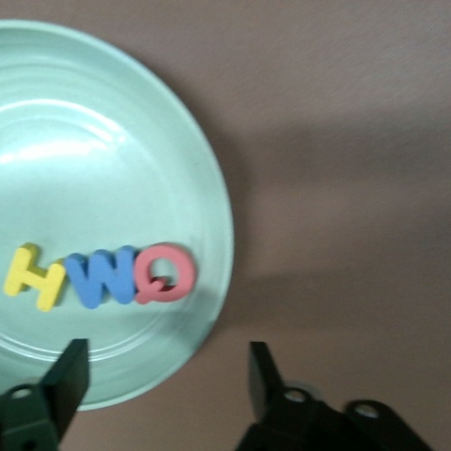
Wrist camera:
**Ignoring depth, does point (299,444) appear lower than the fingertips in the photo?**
Yes.

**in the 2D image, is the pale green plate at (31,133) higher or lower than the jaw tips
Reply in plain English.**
The pale green plate at (31,133) is higher in the 2D image.

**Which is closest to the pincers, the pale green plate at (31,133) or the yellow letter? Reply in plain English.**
Closer one's the yellow letter.

